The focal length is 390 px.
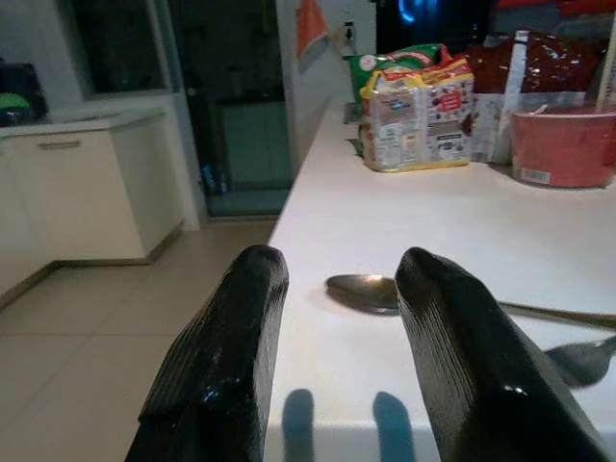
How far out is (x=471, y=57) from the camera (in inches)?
21.28

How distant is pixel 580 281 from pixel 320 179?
0.352 meters

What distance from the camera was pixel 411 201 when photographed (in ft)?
1.454

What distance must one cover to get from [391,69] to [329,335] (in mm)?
466

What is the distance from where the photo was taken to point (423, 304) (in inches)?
3.34

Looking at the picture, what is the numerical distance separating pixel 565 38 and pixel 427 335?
625mm

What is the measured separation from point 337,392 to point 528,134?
0.385 m

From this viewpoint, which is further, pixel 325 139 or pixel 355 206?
pixel 325 139

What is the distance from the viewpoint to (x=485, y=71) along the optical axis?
52.0 centimetres

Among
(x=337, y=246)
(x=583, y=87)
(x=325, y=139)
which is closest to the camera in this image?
(x=337, y=246)

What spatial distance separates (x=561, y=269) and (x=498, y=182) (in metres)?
0.223

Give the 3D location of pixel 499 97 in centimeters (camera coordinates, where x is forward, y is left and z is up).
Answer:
(51.7, -24.7, 17.6)

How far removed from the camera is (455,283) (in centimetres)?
7.8

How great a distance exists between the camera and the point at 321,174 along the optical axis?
0.573 m

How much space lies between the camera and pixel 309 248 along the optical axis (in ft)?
1.145

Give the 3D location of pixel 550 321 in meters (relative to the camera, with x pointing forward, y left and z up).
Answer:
(0.228, -0.139, -0.054)

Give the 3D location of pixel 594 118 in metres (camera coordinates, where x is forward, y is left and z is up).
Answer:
(0.395, -0.285, 0.113)

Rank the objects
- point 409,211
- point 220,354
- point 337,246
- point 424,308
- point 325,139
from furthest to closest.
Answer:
point 325,139 > point 409,211 > point 337,246 > point 424,308 > point 220,354

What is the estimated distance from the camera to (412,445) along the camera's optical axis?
177 mm

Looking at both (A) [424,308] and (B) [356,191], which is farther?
(B) [356,191]

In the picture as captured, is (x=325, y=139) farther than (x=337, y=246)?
Yes

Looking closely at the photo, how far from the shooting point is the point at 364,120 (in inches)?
22.17

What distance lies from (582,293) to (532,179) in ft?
0.774
